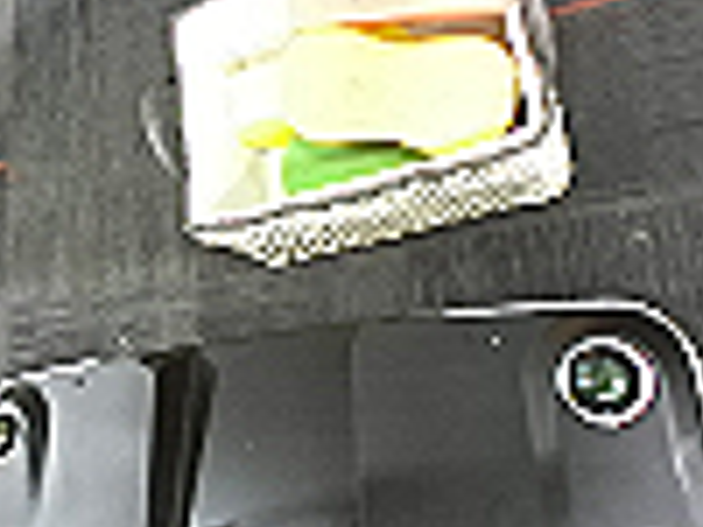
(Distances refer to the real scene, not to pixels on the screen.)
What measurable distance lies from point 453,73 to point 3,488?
1.871 ft

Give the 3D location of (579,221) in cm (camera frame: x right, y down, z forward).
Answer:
(24.6, -4.6, 67.2)

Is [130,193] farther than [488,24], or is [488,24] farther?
[130,193]

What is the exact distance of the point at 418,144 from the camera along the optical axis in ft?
1.93

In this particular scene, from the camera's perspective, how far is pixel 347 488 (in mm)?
471

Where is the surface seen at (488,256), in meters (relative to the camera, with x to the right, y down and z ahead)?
(0.155, -0.008, 0.705)

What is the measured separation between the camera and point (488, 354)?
1.395 ft

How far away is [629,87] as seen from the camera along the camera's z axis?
2.209 feet

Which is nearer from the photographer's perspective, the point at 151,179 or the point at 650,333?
the point at 650,333

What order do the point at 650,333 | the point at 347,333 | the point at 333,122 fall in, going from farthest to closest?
1. the point at 333,122
2. the point at 347,333
3. the point at 650,333

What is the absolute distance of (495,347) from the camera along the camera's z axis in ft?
1.40

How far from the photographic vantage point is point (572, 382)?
0.39 m

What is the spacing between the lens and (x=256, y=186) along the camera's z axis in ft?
2.54

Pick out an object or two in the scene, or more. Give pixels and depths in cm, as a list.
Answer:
- basket (404, 214): 66.1 cm

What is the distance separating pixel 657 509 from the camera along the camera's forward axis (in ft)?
1.19

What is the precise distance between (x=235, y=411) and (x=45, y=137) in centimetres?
71.9

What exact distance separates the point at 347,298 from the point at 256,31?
13.66 inches

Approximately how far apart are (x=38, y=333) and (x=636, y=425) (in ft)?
2.90
